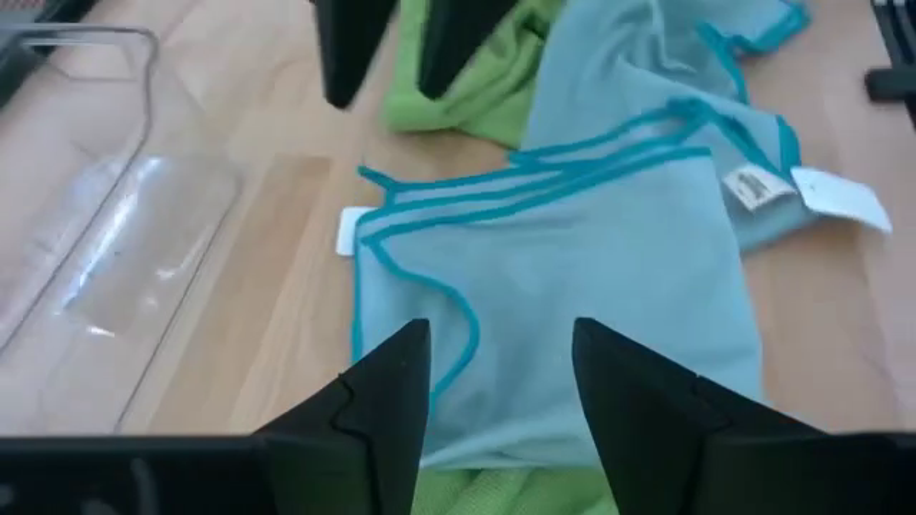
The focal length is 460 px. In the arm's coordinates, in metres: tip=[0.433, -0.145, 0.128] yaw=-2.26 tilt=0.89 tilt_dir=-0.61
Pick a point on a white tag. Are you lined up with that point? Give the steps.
White tag: at (840, 198)
Spot straight below the gripper: (510, 431)
Error right in the picture ≈ 0.182 m
Error up in the picture ≈ 0.115 m
Picture right, in the arm's axes = (cos(yaw), sin(yaw)) = (cos(-2.26), sin(-2.26)) = (-0.636, -0.772)
Picture up, in the arm's axes = (-sin(yaw), cos(yaw)) = (0.772, -0.636)
Move = error right × picture right + error up × picture up = 0.182 × (-0.636, -0.772) + 0.115 × (0.772, -0.636) = (-0.027, -0.214) m
New position = tip + move = (0.433, -0.145) + (-0.027, -0.214) = (0.406, -0.359) m
Length of the move = √((-0.027)² + (-0.214)²) = 0.216 m
Lined up (within 0.02 m)? 0.216 ≥ 0.02, so no
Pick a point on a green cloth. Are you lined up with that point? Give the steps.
Green cloth: at (484, 105)
Spot straight below the gripper: (510, 431)
Error right in the picture ≈ -0.007 m
Error up in the picture ≈ 0.216 m
Picture right, in the arm's axes = (cos(yaw), sin(yaw)) = (cos(-2.26), sin(-2.26)) = (-0.636, -0.772)
Picture up, in the arm's axes = (-sin(yaw), cos(yaw)) = (0.772, -0.636)
Move = error right × picture right + error up × picture up = -0.007 × (-0.636, -0.772) + 0.216 × (0.772, -0.636) = (0.171, -0.132) m
New position = tip + move = (0.433, -0.145) + (0.171, -0.132) = (0.604, -0.277) m
Length of the move = √(0.171² + (-0.132)²) = 0.216 m
Lined up (within 0.02 m)? 0.216 ≥ 0.02, so no
